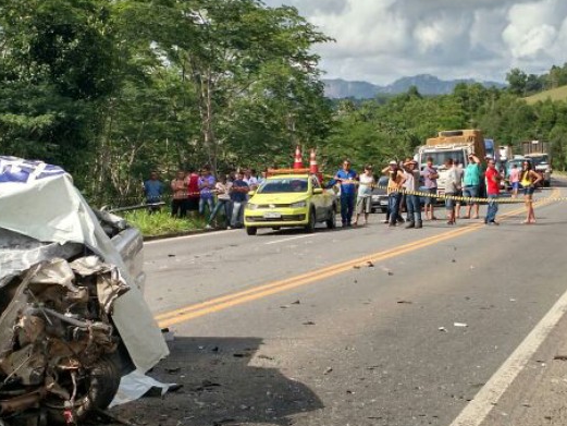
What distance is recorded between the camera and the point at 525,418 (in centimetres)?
647

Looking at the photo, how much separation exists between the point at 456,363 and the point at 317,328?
6.96 ft

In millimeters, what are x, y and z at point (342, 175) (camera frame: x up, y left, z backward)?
(1176, -1883, -32715)

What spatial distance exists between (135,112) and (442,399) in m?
27.9

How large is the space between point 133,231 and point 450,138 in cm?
4103

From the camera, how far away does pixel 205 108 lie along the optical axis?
3963cm

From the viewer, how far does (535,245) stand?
67.4ft

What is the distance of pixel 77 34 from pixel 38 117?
123 inches

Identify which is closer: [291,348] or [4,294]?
[4,294]

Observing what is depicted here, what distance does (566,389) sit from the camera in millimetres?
7324

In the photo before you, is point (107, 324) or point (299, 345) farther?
point (299, 345)

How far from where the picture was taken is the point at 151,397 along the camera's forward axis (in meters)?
7.22

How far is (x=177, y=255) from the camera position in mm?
20098

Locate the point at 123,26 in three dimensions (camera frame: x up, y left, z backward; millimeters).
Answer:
(5650, 4862, -31518)

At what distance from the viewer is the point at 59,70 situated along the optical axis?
28.2 metres

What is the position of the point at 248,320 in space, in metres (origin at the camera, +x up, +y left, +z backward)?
(-1.13, 0.36, -10.66)

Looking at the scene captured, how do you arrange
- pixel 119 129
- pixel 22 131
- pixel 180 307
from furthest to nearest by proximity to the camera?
1. pixel 119 129
2. pixel 22 131
3. pixel 180 307

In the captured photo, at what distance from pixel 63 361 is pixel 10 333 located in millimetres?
408

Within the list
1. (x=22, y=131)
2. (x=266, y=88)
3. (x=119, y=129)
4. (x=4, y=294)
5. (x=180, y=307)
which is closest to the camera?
(x=4, y=294)

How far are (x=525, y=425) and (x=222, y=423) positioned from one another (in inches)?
75.3

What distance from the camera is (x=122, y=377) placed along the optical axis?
7356 millimetres

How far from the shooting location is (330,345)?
9188 millimetres

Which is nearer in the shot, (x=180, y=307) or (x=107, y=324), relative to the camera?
(x=107, y=324)
